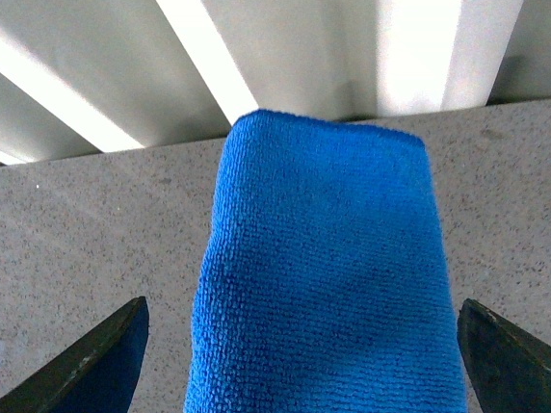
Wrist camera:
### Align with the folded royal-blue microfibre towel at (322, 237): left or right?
Hmm, right.

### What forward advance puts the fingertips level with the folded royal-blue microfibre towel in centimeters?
5.6 cm more.

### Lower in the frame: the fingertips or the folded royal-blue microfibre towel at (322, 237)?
The fingertips are lower in the frame.

